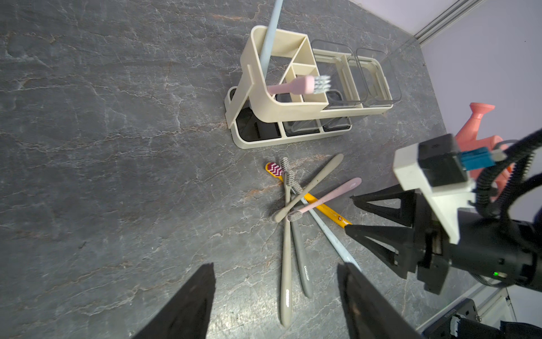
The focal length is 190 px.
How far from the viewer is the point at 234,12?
0.318 metres

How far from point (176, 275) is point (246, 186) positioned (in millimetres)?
120

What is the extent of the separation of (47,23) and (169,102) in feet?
0.439

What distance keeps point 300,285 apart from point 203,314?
21.0 cm

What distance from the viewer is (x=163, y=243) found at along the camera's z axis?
0.203 meters

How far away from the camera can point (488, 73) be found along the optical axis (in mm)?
549

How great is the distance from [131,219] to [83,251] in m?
0.042

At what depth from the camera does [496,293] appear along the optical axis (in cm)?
50.3

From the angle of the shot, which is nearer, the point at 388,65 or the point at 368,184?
the point at 368,184

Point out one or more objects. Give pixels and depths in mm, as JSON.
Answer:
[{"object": "light blue toothbrush", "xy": [270, 36], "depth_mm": 187}]

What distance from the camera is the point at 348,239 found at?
31.6 cm

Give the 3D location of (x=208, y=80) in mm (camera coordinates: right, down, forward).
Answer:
(-91, -114, 269)

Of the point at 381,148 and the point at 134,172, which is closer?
the point at 134,172

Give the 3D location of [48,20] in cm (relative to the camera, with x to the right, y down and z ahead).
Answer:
(-23.9, -14.6, 20.3)

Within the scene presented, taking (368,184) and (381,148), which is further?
(381,148)

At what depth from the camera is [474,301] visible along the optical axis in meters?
0.447

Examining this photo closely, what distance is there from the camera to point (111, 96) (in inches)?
8.34

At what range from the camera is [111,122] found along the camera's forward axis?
206mm
